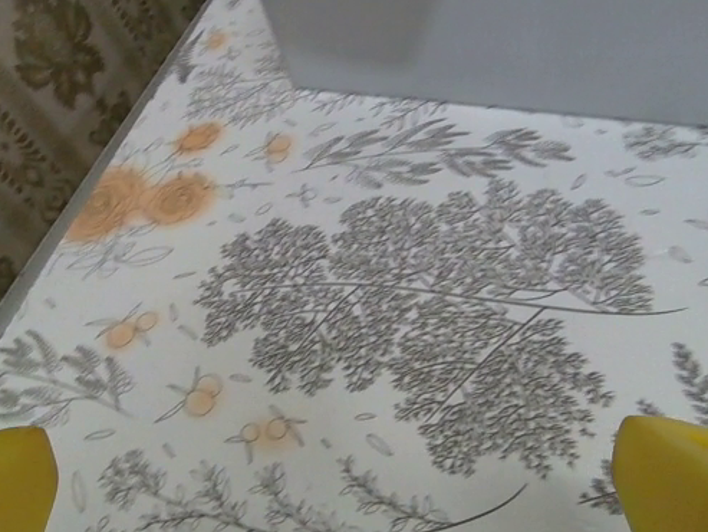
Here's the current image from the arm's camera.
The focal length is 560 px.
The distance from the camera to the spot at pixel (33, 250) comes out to 12.7 in.
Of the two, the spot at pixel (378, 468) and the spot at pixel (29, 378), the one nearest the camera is the spot at pixel (378, 468).
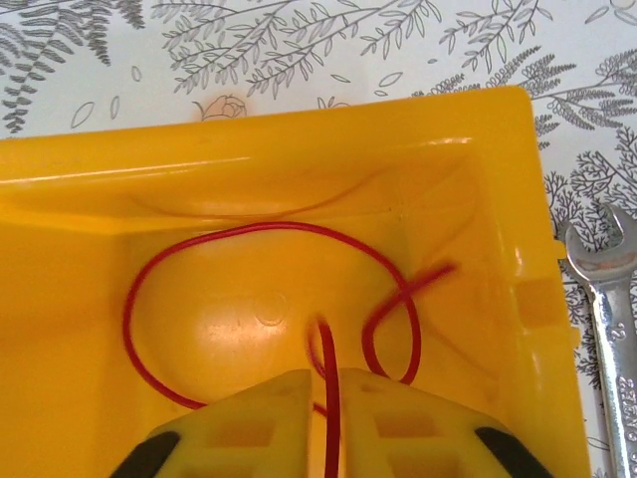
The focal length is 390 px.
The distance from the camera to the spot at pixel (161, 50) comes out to 5.8 in.
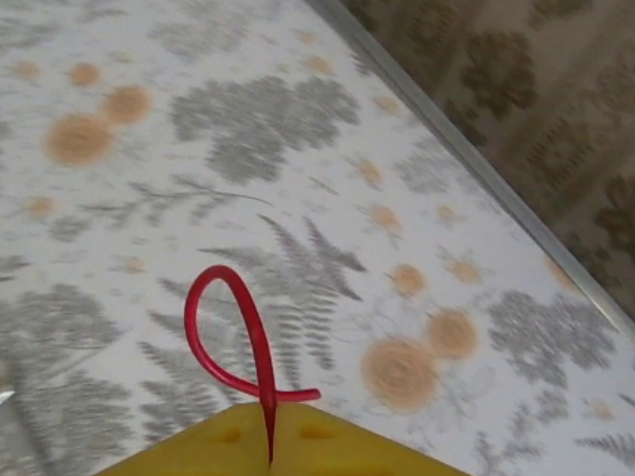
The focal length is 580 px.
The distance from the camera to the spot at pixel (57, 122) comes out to 13.9 in.
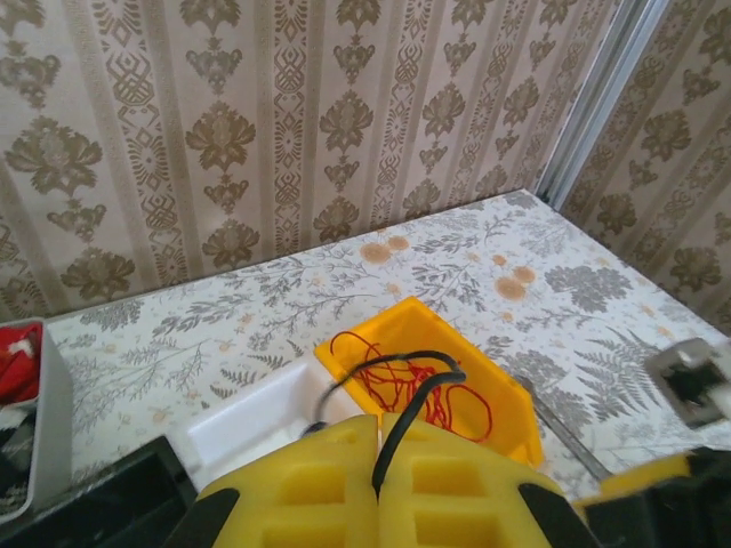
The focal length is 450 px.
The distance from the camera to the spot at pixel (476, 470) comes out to 2.7 in.
